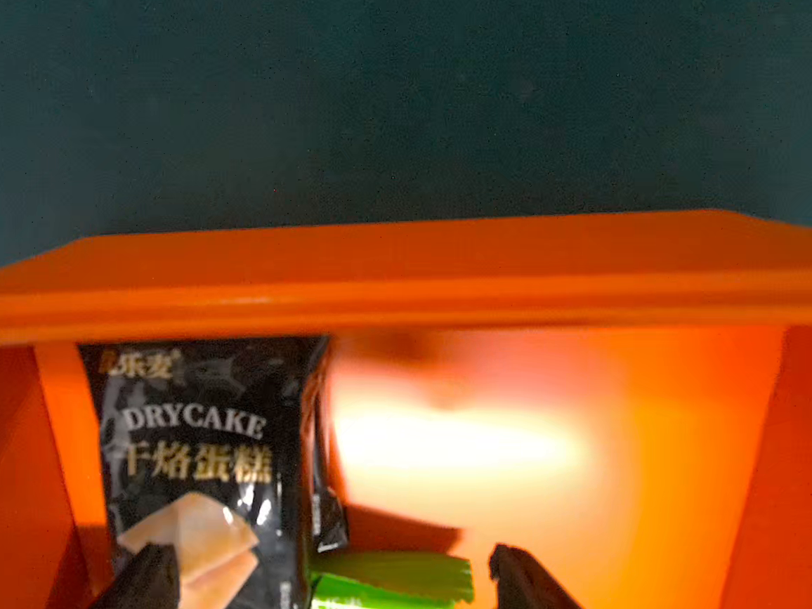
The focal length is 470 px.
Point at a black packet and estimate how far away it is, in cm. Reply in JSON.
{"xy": [208, 408], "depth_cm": 9.2}
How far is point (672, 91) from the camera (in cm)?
9.6
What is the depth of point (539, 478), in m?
0.122
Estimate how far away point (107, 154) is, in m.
0.108
